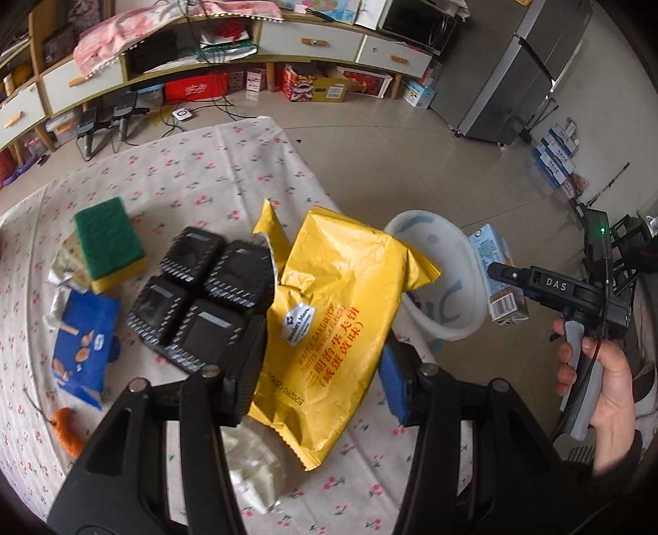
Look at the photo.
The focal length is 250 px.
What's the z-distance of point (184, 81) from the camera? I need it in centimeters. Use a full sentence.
The depth of point (184, 81) is 74.9 centimeters.
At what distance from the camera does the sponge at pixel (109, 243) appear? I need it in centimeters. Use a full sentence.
The distance from the camera to the sponge at pixel (109, 243) is 16.7 centimeters.
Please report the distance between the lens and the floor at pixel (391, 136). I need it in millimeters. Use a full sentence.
The floor at pixel (391, 136) is at a depth of 1007 millimeters.
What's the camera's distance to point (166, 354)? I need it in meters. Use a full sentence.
The camera sees point (166, 354) at a depth of 0.142 meters.
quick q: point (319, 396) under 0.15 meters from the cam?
Yes
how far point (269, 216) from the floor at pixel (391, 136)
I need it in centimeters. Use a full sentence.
A string stretched from point (269, 216) to the floor at pixel (391, 136) would measure 107.3 centimeters.
